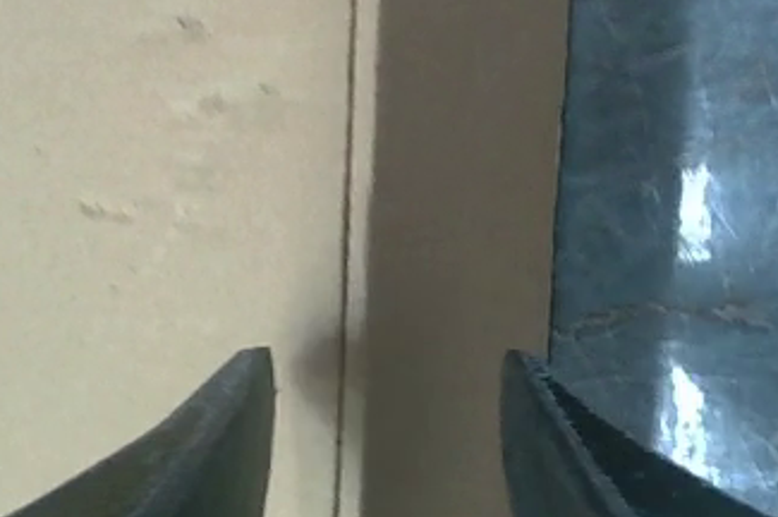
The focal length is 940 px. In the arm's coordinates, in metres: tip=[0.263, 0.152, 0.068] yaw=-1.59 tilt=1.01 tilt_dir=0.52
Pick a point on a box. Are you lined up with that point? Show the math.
Box: at (161, 70)
Spot straight below the gripper: (392, 371)
Offset right in the image ≈ -0.049 m
Offset up in the image ≈ 0.051 m
Image right, in the arm's axes = (cos(yaw), sin(yaw)) = (cos(-1.59), sin(-1.59)) = (-0.019, -1.000)
Image up, in the arm's axes = (-sin(yaw), cos(yaw)) = (1.000, -0.019)
Move = offset right · image right + offset up · image up = -0.049 · (-0.019, -1.000) + 0.051 · (1.000, -0.019) = (0.052, 0.048) m
Goal = tip + move = (0.263, 0.152) + (0.052, 0.048) = (0.315, 0.200) m
Distance to move = √(0.052² + 0.048²) = 0.071 m
Lined up (within 0.02 m)? 0.071 ≥ 0.02, so no
